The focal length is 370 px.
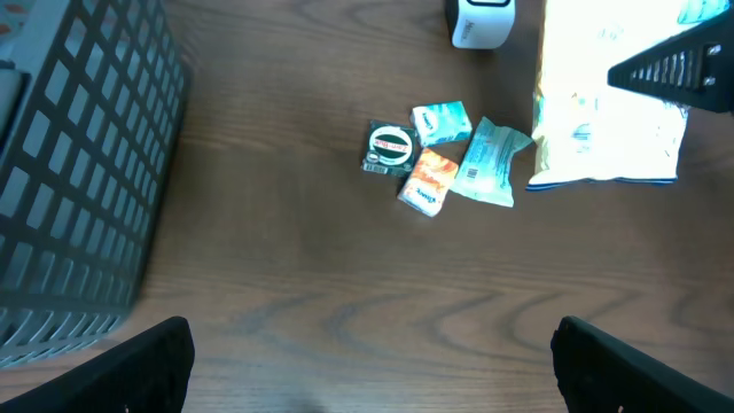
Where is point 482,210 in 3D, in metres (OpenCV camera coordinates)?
(0.148, 0.004, 0.493)

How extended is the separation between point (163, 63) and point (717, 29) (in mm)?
459

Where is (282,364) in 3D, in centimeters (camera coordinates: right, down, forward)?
(-9.4, 16.9, 39.9)

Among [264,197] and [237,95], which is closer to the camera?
[264,197]

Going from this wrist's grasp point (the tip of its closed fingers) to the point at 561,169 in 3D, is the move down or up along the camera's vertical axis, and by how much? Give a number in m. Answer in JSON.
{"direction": "up", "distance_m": 0.065}

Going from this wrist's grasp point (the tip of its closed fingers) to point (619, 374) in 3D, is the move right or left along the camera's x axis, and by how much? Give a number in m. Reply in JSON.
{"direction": "right", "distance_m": 0.049}

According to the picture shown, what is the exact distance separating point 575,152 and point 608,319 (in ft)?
0.911

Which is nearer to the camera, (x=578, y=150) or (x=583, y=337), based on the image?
(x=583, y=337)

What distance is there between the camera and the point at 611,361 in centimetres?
7.3

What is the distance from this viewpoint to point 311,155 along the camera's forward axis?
1.593ft

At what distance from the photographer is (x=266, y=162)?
47.4cm

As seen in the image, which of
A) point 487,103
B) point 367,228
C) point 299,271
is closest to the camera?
point 299,271

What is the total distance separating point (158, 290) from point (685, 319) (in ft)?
2.128

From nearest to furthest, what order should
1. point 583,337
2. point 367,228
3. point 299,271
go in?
point 583,337 < point 299,271 < point 367,228

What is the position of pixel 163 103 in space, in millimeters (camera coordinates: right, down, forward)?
(-217, -109, 388)

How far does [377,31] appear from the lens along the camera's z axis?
571mm

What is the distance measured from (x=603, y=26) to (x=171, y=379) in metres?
0.365

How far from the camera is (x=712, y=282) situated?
0.503m

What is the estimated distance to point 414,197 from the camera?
456 mm

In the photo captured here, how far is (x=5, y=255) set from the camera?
195 mm

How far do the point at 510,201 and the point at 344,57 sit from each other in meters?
0.312

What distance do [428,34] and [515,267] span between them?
377 millimetres

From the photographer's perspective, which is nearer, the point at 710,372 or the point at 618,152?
the point at 618,152

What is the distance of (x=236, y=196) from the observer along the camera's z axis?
17.86 inches

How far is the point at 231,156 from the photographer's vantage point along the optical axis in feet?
1.544

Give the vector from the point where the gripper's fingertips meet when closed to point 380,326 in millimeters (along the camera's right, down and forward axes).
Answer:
(12, 102, 331)

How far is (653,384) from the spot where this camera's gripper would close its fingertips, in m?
0.059
